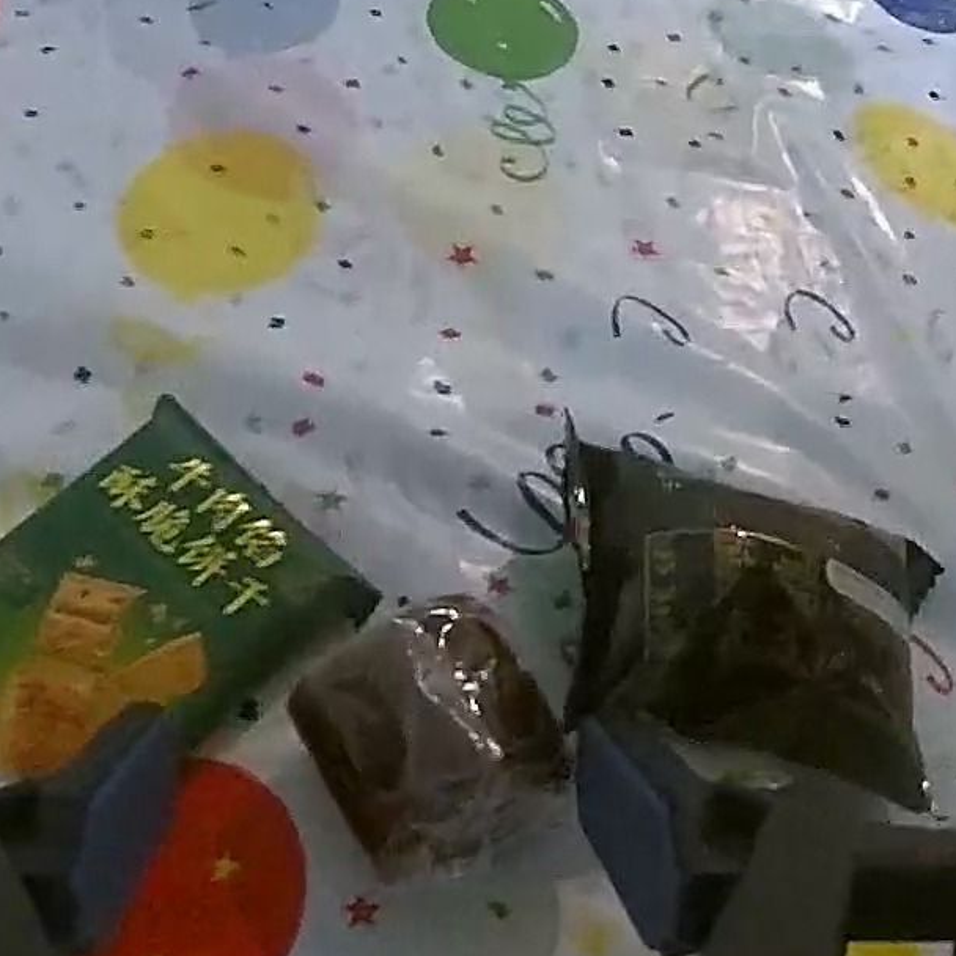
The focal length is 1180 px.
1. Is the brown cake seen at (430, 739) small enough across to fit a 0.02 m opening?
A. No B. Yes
A
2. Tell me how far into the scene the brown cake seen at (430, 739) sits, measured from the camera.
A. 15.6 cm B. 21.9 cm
A
